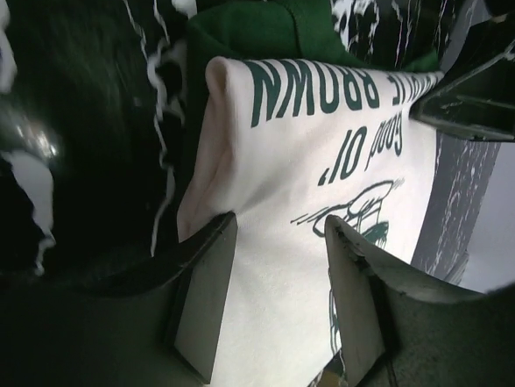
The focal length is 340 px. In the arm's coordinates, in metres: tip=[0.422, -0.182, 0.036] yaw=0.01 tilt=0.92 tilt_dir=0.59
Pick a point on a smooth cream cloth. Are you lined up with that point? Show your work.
Smooth cream cloth: pixel (289, 185)
Where the gripper would land, going straight down: (265, 218)
Error right in the picture ≈ 0.013 m
Error up in the picture ≈ 0.012 m
Picture right, in the arm's axes = (cos(yaw), sin(yaw)) = (cos(0.01), sin(0.01)) = (1.000, 0.010)
Picture up, in the arm's axes = (-sin(yaw), cos(yaw)) = (-0.010, 1.000)
Move = error right × picture right + error up × picture up = 0.013 × (1.000, 0.010) + 0.012 × (-0.010, 1.000) = (0.013, 0.012) m
Target = tip + move = (0.422, -0.182) + (0.013, 0.012) = (0.435, -0.170) m
Length of the move = √(0.013² + 0.012²) = 0.018 m
Lined up (within 0.02 m)? 0.018 < 0.02, so yes
